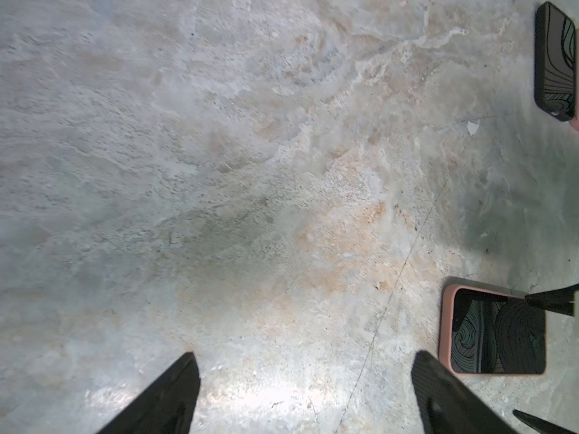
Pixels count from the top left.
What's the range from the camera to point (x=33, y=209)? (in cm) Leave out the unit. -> 14.3
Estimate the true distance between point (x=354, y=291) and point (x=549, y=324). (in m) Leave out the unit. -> 0.273
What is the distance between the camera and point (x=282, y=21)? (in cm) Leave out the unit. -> 20.5
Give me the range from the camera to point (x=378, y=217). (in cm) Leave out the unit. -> 21.1
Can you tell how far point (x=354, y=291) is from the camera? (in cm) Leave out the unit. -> 19.5
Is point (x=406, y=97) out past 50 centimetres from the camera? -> No
